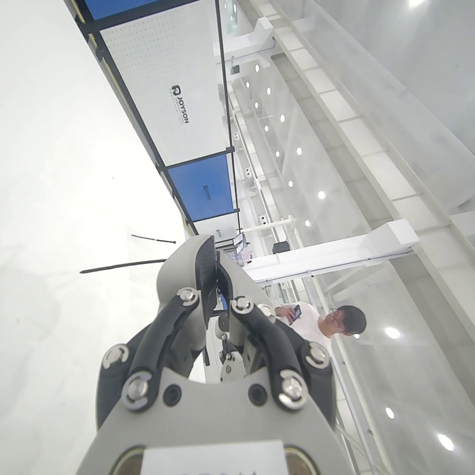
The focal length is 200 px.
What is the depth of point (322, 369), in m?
0.07
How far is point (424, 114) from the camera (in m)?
2.85
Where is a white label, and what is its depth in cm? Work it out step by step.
Position in the image: (249, 457)
Edges: (143, 457), (284, 457)
Apparent size = 284 - 143 = 141 px
True size ≈ 3.3 cm
Depth = focal length × true size / apparent size = 200 × 3.3 / 141 = 4.7 cm
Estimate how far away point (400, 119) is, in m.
3.14
